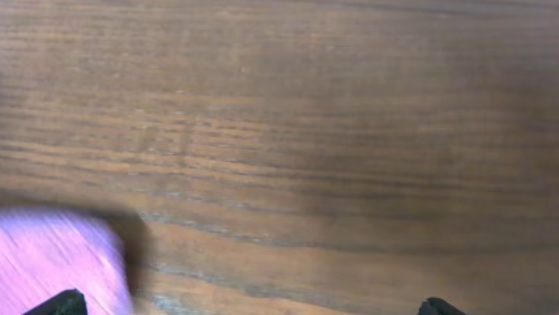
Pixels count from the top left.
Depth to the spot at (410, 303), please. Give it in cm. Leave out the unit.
20.3
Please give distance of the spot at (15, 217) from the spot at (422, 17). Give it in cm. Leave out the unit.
25.9
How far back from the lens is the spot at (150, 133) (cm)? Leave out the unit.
23.7
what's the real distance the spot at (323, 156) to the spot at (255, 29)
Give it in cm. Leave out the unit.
9.0
